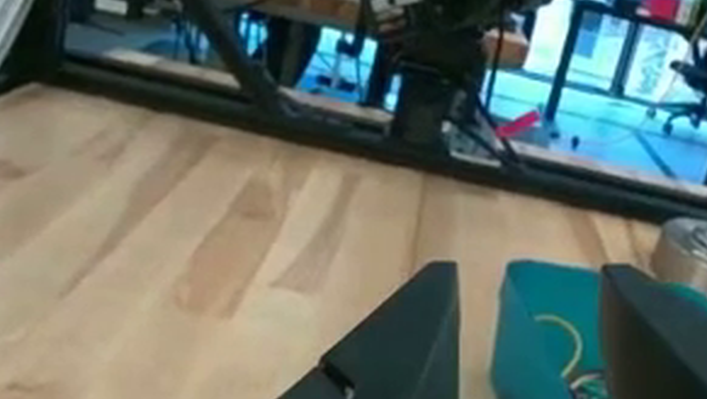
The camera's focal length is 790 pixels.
additional distance the surface at (193, 130) beyond the surface at (193, 312): 28.5 centimetres
more distant of the surface at (440, 385) / the surface at (474, 120): the surface at (474, 120)
viewer distance to the surface at (450, 110): 76.0 centimetres
